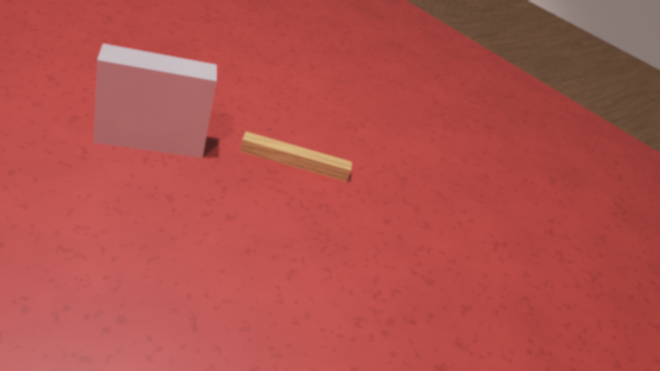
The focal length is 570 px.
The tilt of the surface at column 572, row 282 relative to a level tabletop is 0 degrees.
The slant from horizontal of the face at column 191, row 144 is 90 degrees.
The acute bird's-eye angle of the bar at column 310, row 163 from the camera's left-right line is 5 degrees.
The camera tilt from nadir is 55 degrees.
